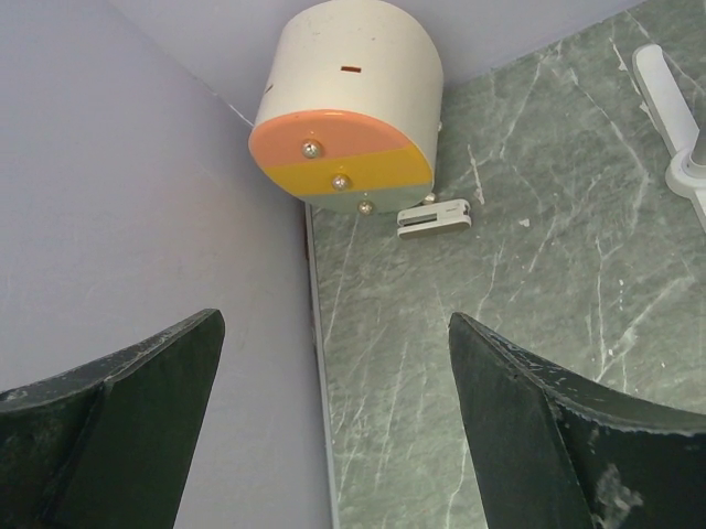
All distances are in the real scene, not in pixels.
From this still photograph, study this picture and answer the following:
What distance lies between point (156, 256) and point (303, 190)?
0.763 feet

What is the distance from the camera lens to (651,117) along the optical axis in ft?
1.775

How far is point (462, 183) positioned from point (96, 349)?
50.6 cm

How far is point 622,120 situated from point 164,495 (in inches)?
25.60

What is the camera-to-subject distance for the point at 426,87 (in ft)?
1.739

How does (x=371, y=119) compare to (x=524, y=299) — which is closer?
(x=371, y=119)

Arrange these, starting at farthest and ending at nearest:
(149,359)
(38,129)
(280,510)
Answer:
(280,510) > (38,129) > (149,359)

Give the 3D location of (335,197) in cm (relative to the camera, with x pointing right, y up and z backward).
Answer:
(-2.3, 10.1, -62.7)

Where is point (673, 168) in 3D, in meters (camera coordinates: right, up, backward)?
(0.368, 0.114, -0.489)

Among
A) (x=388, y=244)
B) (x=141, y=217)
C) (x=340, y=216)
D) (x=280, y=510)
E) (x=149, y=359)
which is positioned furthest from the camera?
(x=340, y=216)

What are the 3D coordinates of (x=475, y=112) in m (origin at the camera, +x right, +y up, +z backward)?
(0.192, 0.238, -0.664)

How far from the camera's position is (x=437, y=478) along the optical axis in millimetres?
523

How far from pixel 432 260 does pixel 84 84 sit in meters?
0.467

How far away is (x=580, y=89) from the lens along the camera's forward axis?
0.597 metres

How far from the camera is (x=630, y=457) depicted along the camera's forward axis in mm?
60

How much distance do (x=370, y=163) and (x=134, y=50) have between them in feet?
1.057

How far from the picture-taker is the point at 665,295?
47.5 cm

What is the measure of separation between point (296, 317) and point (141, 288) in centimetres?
27.3

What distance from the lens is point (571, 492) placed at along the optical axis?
0.076 metres

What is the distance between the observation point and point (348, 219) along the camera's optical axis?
2.335ft

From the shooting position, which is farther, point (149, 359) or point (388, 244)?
point (388, 244)

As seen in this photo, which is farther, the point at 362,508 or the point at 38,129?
the point at 362,508

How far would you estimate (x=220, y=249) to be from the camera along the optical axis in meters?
0.558
